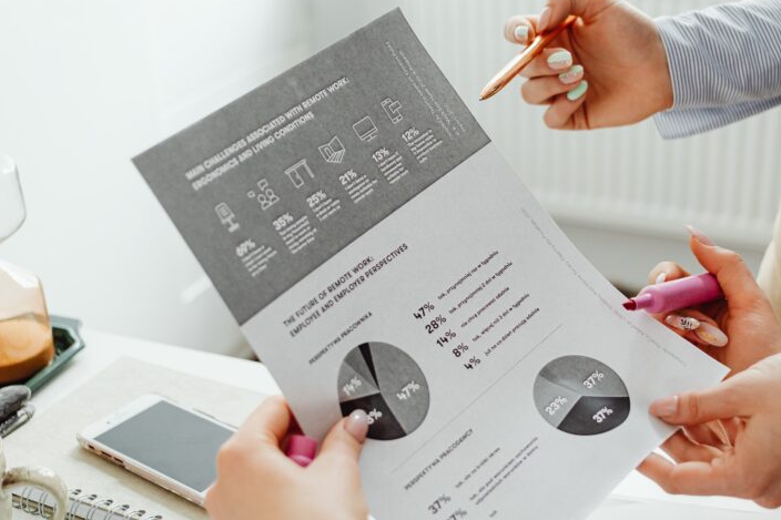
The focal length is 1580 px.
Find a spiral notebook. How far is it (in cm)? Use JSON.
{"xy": [115, 486], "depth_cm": 97.4}
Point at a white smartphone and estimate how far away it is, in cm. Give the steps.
Position in the image: (161, 444)
Edge pixels: (83, 428), (216, 458)
Apparent span = √((216 − 83)² + (458 − 428)²) = 136 px
True span ≈ 8.6 cm
Depth = focal length × true span / apparent span = 1580 × 8.6 / 136 = 99.9 cm
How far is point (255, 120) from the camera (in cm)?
80.7
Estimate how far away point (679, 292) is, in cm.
95.2
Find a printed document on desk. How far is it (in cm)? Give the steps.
Position in the image: (421, 306)
Edge pixels: (253, 93), (589, 511)
Apparent span = √((589 − 253)² + (511 − 93)²) = 536 px
True span ≈ 28.7 cm
Depth = focal length × true span / apparent span = 1580 × 28.7 / 536 = 84.6 cm
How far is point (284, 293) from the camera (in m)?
0.803
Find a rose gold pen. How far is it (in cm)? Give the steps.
Position in the image: (523, 59)
Edge pixels: (482, 98), (574, 14)
Apparent span = √((574 − 482)² + (98 − 14)²) = 125 px
True span ≈ 7.8 cm
Depth = focal length × true span / apparent span = 1580 × 7.8 / 125 = 98.6 cm
